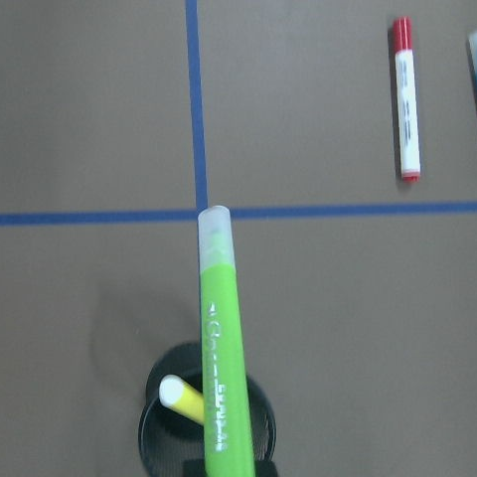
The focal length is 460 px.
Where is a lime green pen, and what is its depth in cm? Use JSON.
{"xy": [227, 421], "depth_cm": 15.6}
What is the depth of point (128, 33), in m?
0.401
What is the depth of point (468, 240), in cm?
42.5
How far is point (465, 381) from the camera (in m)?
0.419
